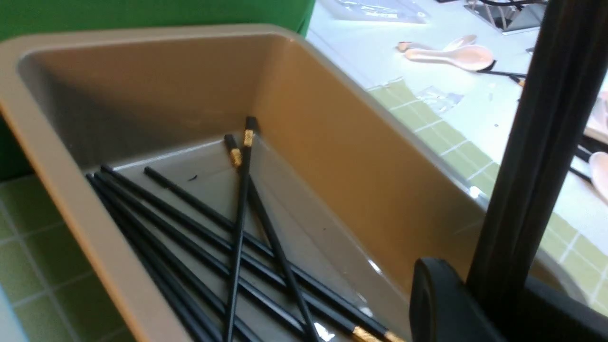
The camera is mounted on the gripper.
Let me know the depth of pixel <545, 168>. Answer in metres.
0.084 metres
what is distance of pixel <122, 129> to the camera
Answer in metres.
0.297 metres
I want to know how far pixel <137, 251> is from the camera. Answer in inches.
10.2 inches
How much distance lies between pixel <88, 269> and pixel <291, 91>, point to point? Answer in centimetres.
20.3 centimetres
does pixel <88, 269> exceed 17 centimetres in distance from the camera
Yep
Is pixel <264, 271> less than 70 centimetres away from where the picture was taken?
Yep
